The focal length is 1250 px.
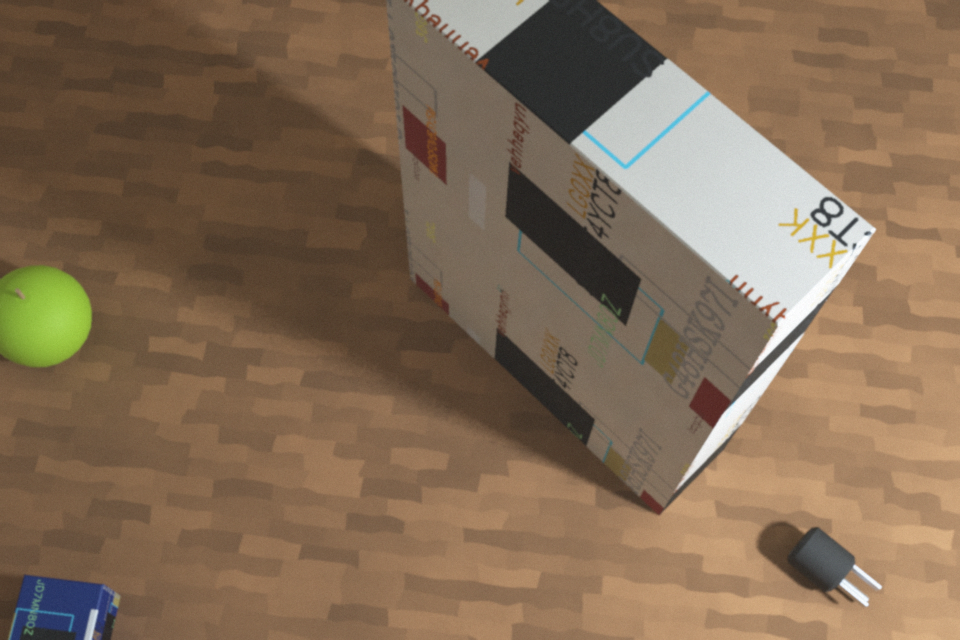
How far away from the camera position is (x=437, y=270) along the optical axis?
28.61 inches

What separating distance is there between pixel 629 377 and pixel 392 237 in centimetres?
24.0

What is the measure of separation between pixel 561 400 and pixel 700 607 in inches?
5.55

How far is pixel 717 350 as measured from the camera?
1.674 feet

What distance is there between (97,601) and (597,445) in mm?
289

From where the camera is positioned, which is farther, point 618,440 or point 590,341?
point 618,440

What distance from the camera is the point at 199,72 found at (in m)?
0.839

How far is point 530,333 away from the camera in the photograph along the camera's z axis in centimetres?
67.7

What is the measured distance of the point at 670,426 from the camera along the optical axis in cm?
61.2

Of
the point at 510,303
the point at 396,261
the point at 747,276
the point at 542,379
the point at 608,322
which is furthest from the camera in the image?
the point at 396,261

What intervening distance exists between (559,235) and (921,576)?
0.330m

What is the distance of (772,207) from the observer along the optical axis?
0.474m

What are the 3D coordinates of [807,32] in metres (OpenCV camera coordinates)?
(0.225, -0.198, 0.859)

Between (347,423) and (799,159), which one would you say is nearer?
(347,423)

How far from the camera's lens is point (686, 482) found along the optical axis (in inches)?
27.48

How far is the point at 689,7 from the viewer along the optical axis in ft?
2.838

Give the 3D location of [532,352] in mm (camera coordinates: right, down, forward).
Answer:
(29, 18, 697)
